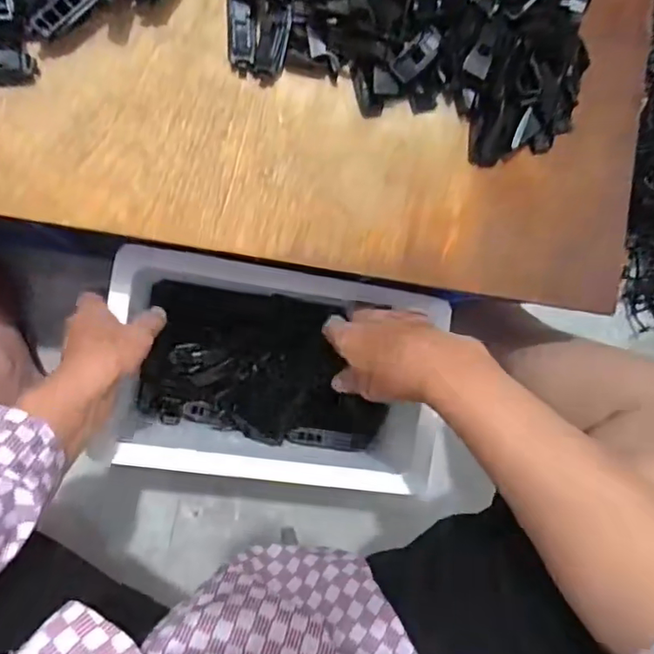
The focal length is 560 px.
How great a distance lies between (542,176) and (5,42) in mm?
375

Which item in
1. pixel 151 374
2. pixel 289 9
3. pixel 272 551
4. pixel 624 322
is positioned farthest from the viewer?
pixel 624 322

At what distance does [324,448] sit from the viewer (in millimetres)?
590

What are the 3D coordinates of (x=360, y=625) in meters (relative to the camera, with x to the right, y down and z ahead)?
(0.023, 0.199, 0.376)

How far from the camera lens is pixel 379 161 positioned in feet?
1.327

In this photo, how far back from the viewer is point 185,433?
0.556m

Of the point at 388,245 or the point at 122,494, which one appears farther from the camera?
the point at 122,494

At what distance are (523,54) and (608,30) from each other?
9.3cm

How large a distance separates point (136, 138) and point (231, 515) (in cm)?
49.4

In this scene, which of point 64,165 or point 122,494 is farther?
point 122,494

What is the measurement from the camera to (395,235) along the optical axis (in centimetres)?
40.7

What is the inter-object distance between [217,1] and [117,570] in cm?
61.4

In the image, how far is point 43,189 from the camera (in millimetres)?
366

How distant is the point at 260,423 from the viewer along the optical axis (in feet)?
1.890

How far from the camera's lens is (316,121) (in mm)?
397

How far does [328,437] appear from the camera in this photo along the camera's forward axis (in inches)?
23.39

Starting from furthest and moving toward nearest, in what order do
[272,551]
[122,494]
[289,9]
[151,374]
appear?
1. [122,494]
2. [151,374]
3. [272,551]
4. [289,9]

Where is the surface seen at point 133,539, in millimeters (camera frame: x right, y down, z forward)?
(-233, 256, 679)

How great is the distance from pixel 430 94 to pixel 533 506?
28.5 centimetres

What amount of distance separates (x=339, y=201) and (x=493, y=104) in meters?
0.126

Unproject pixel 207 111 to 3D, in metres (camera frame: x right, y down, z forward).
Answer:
(-0.081, -0.146, 0.383)

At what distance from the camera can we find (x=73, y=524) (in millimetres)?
662

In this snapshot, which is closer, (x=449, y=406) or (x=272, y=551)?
(x=449, y=406)
